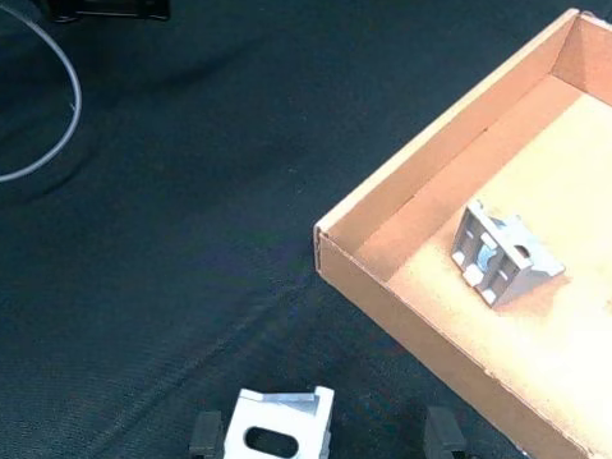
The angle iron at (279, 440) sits 19.7cm from the camera.
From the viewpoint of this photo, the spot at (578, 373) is 21.3cm away.
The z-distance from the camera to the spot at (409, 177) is 24.6cm.
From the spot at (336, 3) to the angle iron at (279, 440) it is 29.0cm.
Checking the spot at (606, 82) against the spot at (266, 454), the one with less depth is the spot at (266, 454).
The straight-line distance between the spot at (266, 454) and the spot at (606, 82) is 27.2cm.
